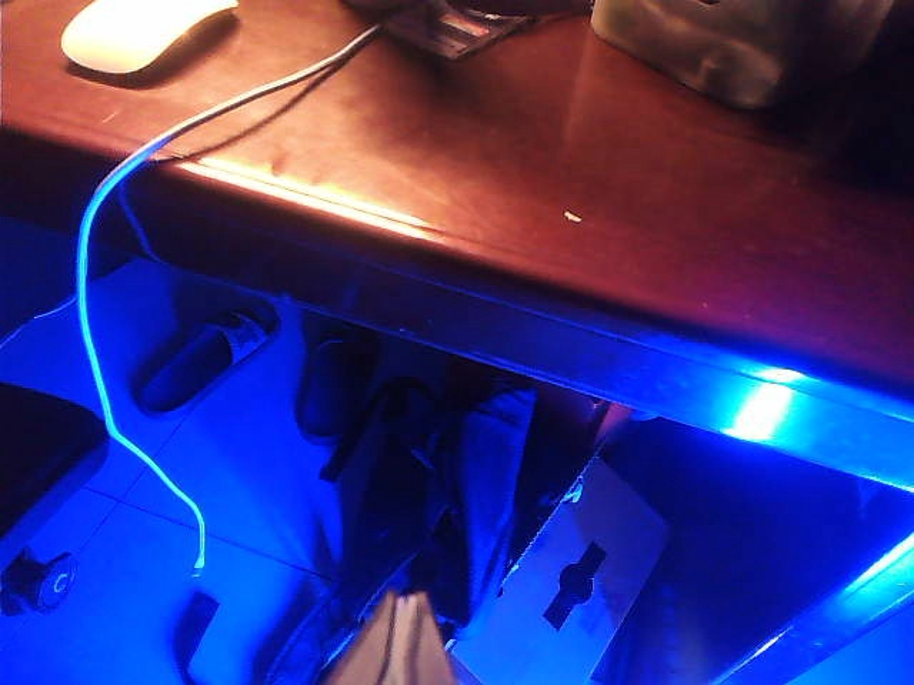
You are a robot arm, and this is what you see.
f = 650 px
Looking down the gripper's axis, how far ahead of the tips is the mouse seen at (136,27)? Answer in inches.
13.1 inches forward.

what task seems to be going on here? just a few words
maybe handling the dangling cable

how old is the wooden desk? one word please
unknown

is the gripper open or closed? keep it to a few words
it looks closed

